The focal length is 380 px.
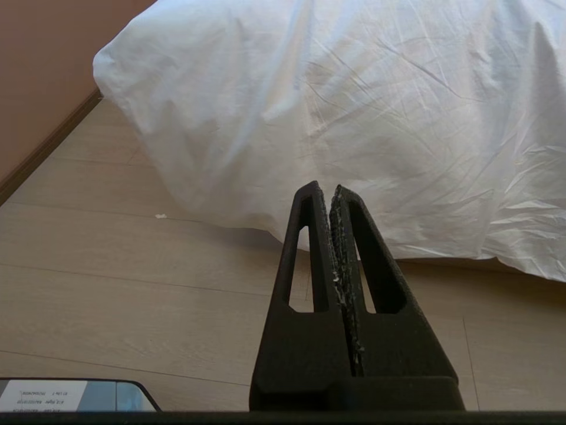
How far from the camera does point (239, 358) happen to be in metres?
0.752

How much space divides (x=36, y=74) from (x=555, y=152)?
133.3 centimetres

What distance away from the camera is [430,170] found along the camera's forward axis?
538 mm

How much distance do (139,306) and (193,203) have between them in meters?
0.290

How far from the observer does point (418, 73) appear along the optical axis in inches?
19.59

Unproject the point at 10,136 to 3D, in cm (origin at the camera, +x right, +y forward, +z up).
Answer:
(-76.3, 110.1, 21.2)

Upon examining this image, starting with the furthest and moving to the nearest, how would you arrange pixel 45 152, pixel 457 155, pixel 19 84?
1. pixel 45 152
2. pixel 19 84
3. pixel 457 155

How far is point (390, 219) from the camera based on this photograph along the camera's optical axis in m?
0.606

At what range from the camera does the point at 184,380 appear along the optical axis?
2.385 feet

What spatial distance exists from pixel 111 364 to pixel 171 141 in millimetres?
455

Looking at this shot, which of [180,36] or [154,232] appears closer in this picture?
[180,36]

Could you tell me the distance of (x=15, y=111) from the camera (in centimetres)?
110.6

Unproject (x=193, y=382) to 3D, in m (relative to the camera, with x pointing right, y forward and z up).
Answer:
(-0.168, 0.724, -0.320)

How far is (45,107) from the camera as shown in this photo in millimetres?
1215

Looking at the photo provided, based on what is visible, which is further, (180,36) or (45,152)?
(45,152)

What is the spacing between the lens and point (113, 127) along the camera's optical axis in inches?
52.66

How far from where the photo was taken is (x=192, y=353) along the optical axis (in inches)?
30.01

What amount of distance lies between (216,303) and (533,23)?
738 mm

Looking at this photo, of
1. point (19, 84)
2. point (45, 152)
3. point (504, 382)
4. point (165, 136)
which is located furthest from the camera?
point (45, 152)

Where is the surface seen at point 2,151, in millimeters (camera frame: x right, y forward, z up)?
(-769, 1081, 168)

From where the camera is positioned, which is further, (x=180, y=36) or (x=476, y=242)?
(x=476, y=242)

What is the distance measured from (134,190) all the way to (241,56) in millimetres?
696

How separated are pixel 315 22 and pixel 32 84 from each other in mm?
1020
